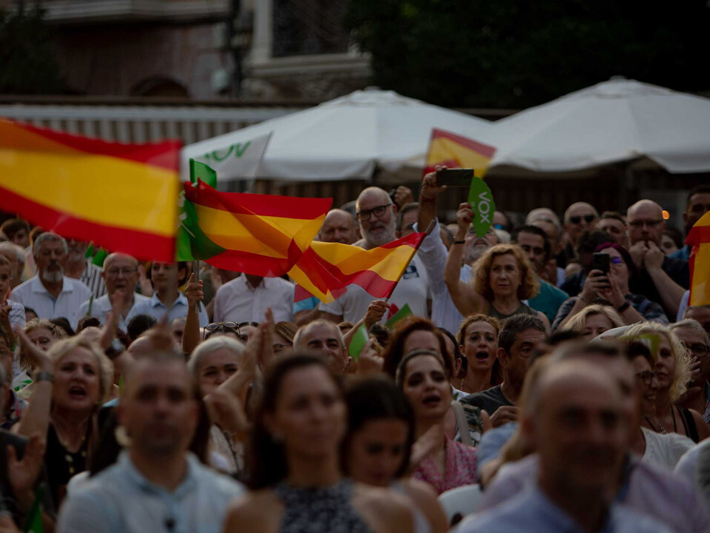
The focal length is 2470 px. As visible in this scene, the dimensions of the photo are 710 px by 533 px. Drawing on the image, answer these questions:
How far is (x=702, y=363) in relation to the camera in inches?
543

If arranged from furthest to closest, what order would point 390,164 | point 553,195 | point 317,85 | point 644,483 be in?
point 317,85 > point 553,195 > point 390,164 > point 644,483

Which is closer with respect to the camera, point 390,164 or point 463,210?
point 463,210

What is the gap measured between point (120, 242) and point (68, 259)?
11577 millimetres

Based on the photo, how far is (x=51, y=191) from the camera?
9.26m

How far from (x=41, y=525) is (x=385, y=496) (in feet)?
7.13

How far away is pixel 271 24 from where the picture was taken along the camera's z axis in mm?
56102

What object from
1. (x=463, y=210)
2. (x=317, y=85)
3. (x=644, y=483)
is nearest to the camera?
(x=644, y=483)

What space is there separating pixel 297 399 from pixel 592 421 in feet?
3.81

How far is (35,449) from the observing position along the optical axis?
953 centimetres

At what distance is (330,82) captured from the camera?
5343 centimetres

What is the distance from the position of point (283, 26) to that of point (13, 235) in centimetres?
3316

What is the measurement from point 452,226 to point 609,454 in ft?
47.5

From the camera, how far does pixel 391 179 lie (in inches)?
1016

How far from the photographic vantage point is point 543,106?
25778 millimetres

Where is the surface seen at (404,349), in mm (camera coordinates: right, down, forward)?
(234, 387, 11605)

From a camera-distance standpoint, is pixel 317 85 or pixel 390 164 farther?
pixel 317 85

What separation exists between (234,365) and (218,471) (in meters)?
2.08

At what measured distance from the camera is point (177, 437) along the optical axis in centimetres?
750

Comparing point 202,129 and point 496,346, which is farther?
point 202,129

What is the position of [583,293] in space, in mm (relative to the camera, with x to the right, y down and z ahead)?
(1490, 176, 16152)

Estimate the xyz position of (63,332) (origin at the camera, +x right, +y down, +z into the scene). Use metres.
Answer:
(-1.79, 0.40, 15.22)

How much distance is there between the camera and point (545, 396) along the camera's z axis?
21.9ft
